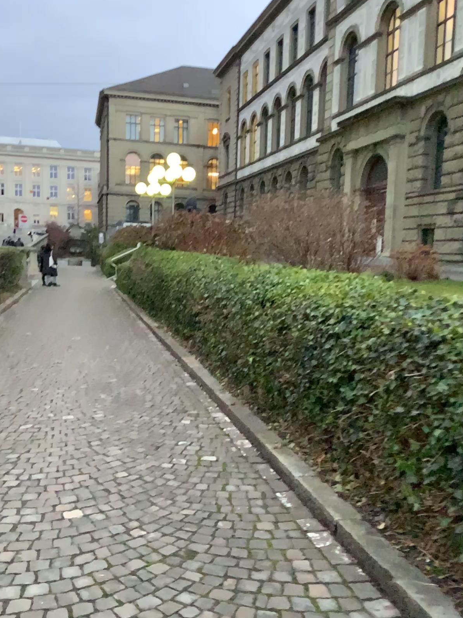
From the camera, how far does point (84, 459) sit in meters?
4.27

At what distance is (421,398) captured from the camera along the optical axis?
124 inches

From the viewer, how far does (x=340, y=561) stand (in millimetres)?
2919

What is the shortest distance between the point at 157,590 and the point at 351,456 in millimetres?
1564

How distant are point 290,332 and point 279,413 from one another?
0.66 meters

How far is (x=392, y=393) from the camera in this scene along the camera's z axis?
3419 millimetres

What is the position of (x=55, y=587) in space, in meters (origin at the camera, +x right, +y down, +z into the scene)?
(-0.76, 1.21, 2.66)

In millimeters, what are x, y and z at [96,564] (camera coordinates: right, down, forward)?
(-630, 1190, 2857)

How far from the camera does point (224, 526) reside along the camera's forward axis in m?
3.27

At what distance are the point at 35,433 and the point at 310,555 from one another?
2.69 meters

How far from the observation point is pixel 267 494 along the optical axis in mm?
3719

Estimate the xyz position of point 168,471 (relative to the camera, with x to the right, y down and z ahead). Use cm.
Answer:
(-41, 108, 406)

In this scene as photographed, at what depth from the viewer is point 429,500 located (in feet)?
9.65

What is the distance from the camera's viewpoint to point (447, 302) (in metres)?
3.79

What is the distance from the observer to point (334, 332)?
430 centimetres
